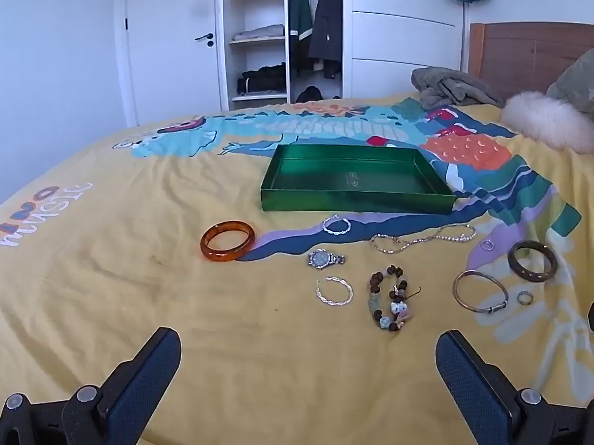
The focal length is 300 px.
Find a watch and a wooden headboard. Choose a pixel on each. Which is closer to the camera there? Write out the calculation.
Watch: at (319, 258), depth ~ 36.4 cm
Wooden headboard: at (514, 55), depth ~ 87.1 cm
Depths: 36.4 < 87.1
Closer to the camera: watch
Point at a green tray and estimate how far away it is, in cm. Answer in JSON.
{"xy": [305, 176], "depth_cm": 55.1}
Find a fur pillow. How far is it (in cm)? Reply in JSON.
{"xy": [552, 121], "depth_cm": 45.5}
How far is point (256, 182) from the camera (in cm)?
53.1
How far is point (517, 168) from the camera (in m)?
0.48
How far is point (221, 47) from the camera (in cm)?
145.3
